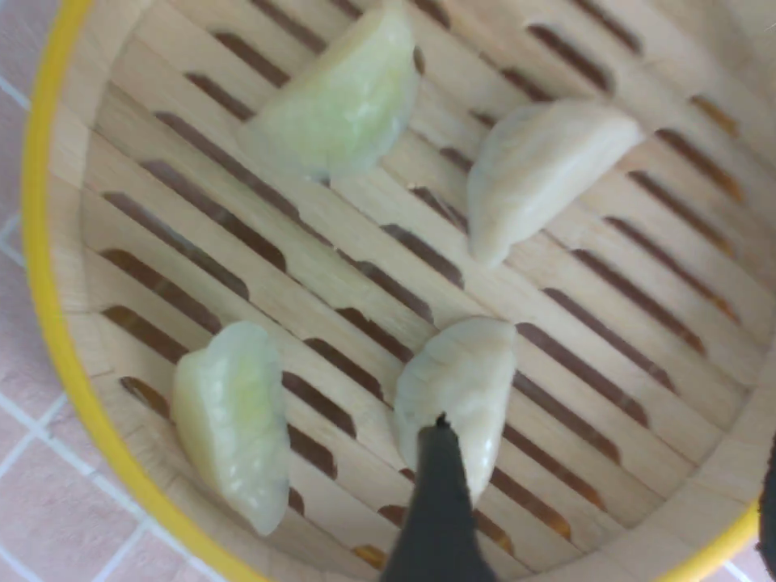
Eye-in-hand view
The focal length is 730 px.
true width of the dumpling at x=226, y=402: 0.029 m
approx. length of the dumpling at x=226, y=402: 0.048 m
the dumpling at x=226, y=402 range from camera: 0.191 m
